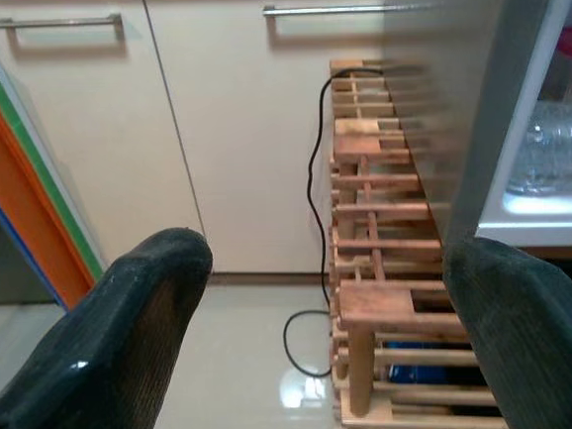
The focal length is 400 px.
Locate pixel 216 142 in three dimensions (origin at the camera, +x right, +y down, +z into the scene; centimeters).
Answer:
(-13.3, -13.8, 77.4)

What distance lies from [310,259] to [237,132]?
0.362m

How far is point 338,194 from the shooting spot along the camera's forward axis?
42.9cm

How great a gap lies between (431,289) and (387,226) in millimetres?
94

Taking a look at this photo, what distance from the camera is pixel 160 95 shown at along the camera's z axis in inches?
28.43

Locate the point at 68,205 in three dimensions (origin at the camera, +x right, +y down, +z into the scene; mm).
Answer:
(-473, -20, 884)

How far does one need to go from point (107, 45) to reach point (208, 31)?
17.5 cm

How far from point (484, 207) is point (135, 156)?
690 millimetres

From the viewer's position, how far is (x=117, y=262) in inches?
3.03

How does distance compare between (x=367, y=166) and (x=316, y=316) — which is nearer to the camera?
(x=367, y=166)

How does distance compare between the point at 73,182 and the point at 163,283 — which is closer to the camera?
the point at 163,283

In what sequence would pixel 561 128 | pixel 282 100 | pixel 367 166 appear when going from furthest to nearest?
pixel 282 100, pixel 367 166, pixel 561 128

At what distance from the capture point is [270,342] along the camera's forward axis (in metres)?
0.950

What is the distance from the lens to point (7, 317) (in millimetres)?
1024

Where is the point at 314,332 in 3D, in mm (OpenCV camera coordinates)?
(68, 280, 959)

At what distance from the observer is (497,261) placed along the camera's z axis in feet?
0.262

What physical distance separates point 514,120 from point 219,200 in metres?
0.681

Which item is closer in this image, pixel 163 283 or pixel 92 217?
pixel 163 283

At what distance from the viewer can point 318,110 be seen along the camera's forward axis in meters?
0.715

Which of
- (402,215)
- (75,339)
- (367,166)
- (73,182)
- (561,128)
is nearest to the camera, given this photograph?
(75,339)

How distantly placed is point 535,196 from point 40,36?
2.471 ft

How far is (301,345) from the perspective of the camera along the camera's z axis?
3.080ft

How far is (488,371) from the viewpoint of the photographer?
0.084 meters
